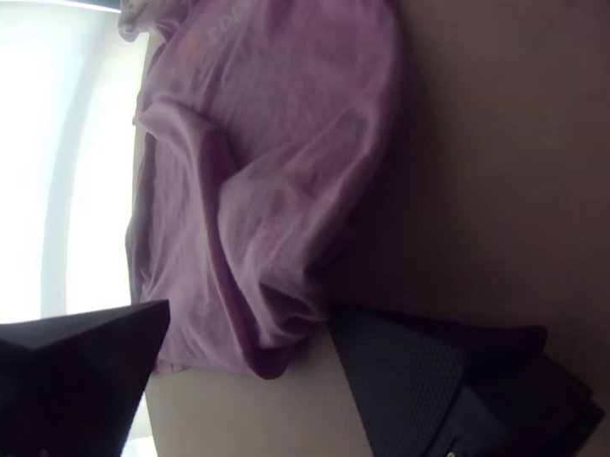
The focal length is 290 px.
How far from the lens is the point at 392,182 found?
0.341 feet

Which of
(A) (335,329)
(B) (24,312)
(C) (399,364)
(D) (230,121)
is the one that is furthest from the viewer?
(B) (24,312)

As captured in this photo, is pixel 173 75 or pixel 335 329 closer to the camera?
pixel 335 329

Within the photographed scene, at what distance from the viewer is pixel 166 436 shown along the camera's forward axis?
0.852ft

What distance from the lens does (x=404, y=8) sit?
3.80 inches

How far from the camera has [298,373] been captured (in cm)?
12.7

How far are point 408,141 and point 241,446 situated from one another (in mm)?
199

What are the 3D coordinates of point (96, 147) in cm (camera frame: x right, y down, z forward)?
(-50.6, -20.9, 56.8)

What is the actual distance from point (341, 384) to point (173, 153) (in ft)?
0.835

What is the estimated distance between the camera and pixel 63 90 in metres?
0.532

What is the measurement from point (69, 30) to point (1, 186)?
2.081ft

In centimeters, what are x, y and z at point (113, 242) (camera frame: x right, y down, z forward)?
(-40.9, 3.0, 53.4)

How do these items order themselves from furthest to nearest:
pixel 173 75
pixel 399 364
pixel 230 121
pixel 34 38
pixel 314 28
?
1. pixel 34 38
2. pixel 173 75
3. pixel 230 121
4. pixel 314 28
5. pixel 399 364

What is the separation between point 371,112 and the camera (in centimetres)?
10.3

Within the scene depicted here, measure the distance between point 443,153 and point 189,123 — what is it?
18.4 cm

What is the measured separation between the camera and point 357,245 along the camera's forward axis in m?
0.114

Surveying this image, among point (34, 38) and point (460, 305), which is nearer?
point (460, 305)

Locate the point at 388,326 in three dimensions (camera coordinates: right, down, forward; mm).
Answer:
(23, 26, 73)

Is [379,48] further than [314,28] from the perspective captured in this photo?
No

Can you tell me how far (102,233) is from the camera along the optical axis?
526mm

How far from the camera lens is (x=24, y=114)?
0.439m

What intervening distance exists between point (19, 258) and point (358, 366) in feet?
2.159

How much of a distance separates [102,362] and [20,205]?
2.177ft
